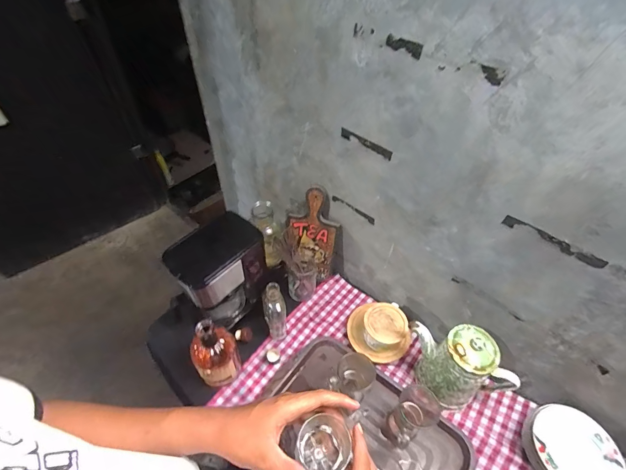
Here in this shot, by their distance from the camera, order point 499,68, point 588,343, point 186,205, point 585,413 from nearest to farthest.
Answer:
point 499,68
point 588,343
point 585,413
point 186,205

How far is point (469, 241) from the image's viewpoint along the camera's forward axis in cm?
62.3

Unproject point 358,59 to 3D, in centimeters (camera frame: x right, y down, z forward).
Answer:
(8.0, -30.6, 56.6)

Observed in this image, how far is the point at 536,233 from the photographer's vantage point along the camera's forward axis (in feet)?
1.735

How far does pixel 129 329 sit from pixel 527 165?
200.8 centimetres

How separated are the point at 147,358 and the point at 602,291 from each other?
196.6 centimetres

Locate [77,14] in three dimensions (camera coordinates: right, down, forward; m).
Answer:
(-0.882, -0.827, 1.218)

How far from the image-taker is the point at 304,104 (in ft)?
2.368

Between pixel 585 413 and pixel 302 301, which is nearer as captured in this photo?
pixel 585 413

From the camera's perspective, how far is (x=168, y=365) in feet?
2.754

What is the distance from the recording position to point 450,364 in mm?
643

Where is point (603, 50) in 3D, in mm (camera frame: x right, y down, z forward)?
(325, -206, 363)

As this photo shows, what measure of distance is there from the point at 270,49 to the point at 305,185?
13.28 inches

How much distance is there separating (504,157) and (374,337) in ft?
1.487

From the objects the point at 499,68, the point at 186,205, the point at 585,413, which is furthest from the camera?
the point at 186,205

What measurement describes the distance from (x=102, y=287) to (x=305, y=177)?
162.7 cm

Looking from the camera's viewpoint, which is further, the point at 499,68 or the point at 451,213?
the point at 451,213

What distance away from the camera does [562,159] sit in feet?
1.462

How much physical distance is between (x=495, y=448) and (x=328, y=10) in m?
0.908

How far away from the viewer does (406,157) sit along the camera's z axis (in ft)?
2.007

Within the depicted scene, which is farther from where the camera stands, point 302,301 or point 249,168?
point 249,168

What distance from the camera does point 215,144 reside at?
1.094 meters

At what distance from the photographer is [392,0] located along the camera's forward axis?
18.89 inches
